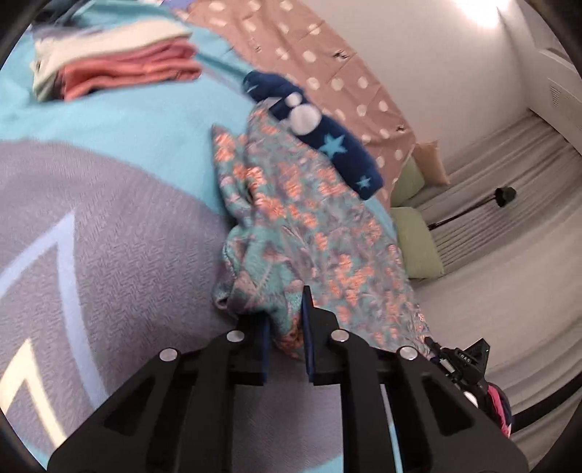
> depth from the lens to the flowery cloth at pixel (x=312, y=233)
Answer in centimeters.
around 20.4 cm
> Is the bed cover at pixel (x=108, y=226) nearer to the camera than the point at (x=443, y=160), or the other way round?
the bed cover at pixel (x=108, y=226)
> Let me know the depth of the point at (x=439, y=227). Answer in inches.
around 53.1 in
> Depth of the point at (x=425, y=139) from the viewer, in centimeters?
around 133.2 cm
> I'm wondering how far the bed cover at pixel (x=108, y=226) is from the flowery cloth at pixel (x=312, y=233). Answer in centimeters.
around 16.4 cm
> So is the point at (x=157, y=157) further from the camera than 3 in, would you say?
yes
